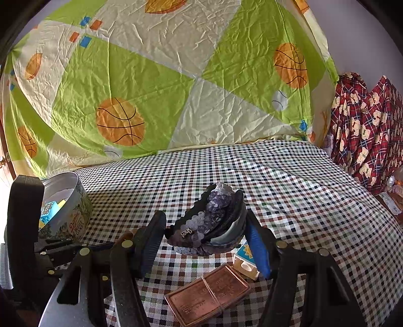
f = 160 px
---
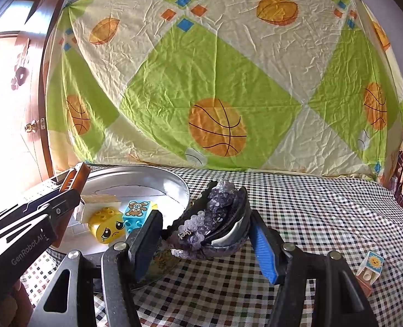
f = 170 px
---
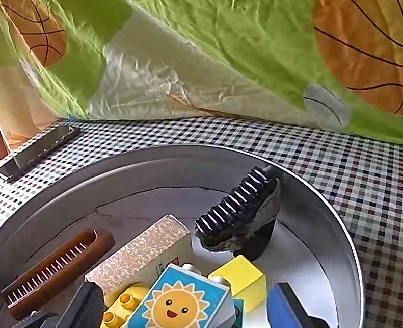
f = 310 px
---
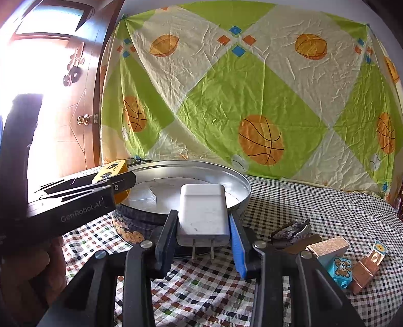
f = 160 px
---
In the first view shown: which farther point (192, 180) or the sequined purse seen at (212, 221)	Point (192, 180)
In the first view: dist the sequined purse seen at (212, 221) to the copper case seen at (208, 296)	7.9 cm
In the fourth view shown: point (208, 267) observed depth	16.5 cm
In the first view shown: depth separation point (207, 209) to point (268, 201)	12.2 cm
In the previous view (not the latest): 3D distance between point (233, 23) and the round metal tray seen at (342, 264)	29.0 cm
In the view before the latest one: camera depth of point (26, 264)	24.4 cm
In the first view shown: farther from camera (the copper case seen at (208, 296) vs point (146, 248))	The copper case seen at (208, 296)
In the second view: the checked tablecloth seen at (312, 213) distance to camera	27.5 cm
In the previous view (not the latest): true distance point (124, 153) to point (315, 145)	23.0 cm
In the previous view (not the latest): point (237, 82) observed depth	41.1 cm
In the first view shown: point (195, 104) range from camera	39.7 cm
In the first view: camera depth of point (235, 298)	10.4 cm
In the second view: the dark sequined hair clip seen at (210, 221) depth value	10.6 cm
